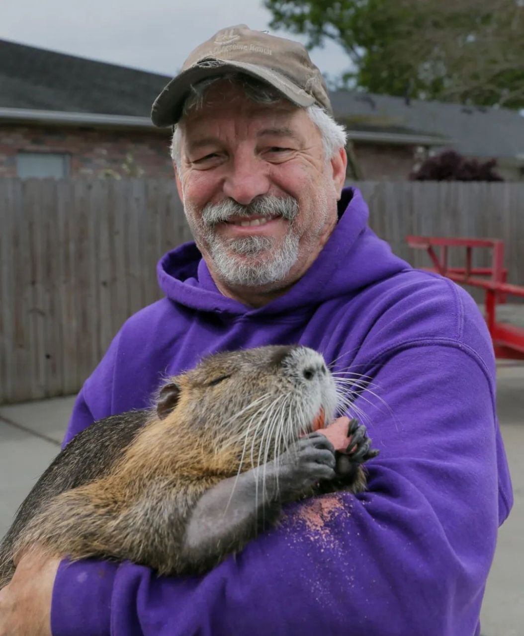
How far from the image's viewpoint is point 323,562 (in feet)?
4.13

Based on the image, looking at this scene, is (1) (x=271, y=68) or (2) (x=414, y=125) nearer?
(1) (x=271, y=68)

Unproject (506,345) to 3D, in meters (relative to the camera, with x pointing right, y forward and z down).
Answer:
(2.14, 6.49, 0.24)

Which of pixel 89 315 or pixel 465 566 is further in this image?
pixel 89 315

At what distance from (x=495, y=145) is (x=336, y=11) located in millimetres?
12415

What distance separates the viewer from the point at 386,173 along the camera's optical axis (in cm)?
1878

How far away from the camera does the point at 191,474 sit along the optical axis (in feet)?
5.20

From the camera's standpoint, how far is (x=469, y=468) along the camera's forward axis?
1.40m

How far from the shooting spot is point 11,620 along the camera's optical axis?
155 cm

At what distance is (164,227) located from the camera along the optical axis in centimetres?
835

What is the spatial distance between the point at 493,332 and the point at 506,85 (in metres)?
28.0

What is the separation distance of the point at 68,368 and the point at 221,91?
6122 mm

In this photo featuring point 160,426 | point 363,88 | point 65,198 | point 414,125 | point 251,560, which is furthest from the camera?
point 363,88

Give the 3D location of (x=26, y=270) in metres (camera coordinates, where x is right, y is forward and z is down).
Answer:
(-2.32, 7.32, -0.47)

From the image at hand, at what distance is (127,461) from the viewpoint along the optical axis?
1785 millimetres

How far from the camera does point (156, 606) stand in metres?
1.33

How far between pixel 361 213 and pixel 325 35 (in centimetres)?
3547

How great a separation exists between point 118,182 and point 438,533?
23.5 ft

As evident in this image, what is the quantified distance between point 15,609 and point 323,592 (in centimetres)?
70

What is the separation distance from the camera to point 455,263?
487 inches

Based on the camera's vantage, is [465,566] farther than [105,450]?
No

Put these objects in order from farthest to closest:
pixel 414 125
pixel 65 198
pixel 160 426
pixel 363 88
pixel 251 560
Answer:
pixel 363 88
pixel 414 125
pixel 65 198
pixel 160 426
pixel 251 560

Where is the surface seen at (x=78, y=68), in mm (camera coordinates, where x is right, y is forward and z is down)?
(-3962, 15992, -5389)
